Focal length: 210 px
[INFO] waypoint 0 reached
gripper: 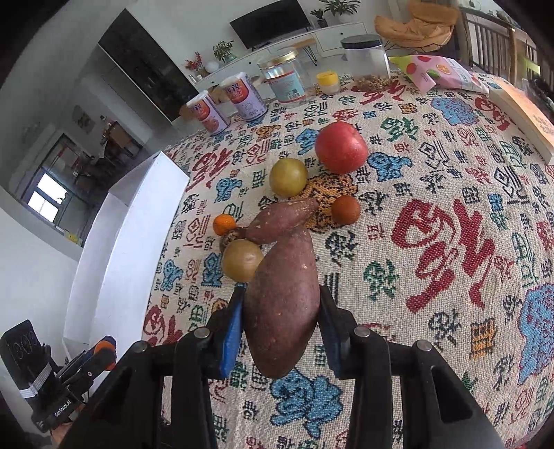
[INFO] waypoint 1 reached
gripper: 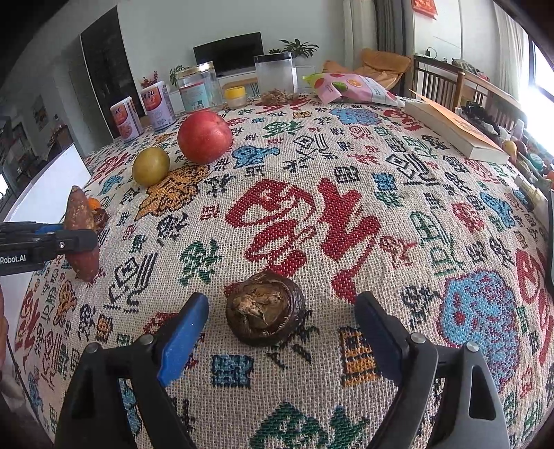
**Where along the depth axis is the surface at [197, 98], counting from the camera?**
361 millimeters

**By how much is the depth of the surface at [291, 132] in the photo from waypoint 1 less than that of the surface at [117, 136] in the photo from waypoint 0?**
2533 millimeters

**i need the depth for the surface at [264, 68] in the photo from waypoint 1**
329 millimeters

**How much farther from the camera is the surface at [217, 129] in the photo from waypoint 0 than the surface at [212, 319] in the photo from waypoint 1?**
365 millimeters

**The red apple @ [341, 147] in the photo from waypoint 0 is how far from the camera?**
217 millimeters

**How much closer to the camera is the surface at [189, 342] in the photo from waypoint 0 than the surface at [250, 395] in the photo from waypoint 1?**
22 millimeters

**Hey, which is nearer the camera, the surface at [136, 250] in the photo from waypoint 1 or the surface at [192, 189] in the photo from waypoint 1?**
the surface at [136, 250] in the photo from waypoint 1

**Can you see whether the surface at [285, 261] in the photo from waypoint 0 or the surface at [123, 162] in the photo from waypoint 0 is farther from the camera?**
the surface at [123, 162] in the photo from waypoint 0

